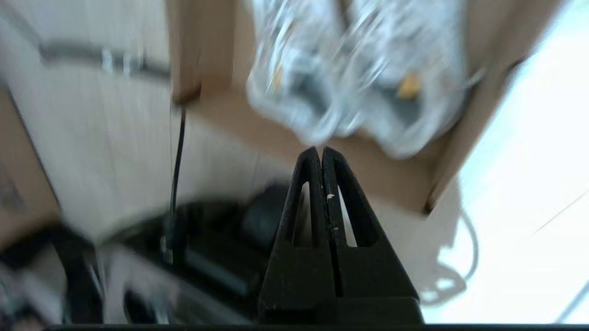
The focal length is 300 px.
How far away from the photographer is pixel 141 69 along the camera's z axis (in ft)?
1.76

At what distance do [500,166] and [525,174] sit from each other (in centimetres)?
2.7

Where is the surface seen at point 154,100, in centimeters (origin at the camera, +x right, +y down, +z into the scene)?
(-27.1, -12.6, 56.6)

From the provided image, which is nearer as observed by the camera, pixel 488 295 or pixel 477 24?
pixel 477 24

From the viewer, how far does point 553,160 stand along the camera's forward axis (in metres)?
0.33

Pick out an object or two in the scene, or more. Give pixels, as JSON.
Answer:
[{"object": "sneakers", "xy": [354, 69]}]

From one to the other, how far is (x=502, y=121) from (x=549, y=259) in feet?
0.67

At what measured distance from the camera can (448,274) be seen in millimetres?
464

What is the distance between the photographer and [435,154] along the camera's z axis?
0.34 m

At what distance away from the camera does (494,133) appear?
13.53 inches

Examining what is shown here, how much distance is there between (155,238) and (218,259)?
8.5 centimetres

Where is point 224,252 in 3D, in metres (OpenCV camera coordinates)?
(-0.086, 0.104, 0.358)

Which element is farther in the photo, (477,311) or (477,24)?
(477,311)

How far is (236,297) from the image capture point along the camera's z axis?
32.4 cm

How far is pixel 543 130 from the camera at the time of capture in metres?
0.32

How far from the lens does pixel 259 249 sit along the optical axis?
1.322 feet

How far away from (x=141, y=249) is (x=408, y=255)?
0.40m
